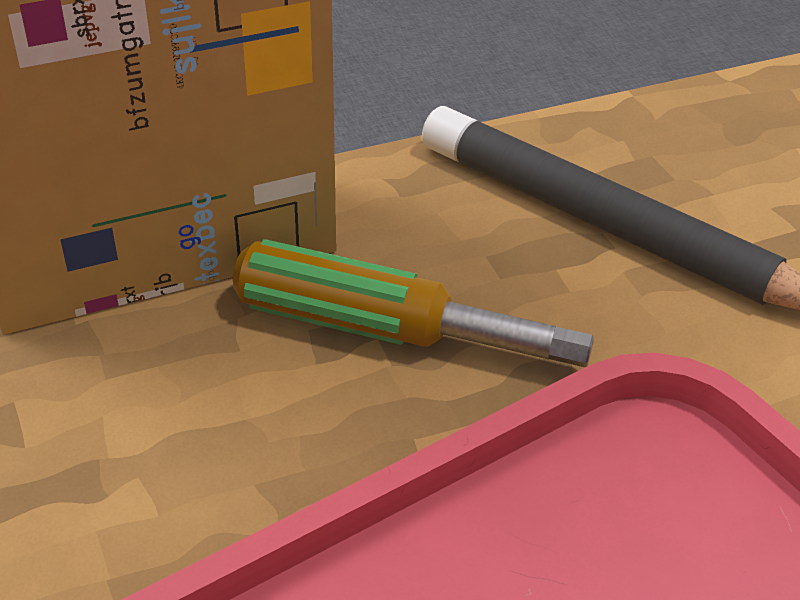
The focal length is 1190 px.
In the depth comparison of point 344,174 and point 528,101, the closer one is point 344,174.
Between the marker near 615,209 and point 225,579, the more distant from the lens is the marker near 615,209.
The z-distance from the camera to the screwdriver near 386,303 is 307 mm.
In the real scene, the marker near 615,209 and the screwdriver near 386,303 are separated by 80 mm, point to point.
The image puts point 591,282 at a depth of 338 mm.
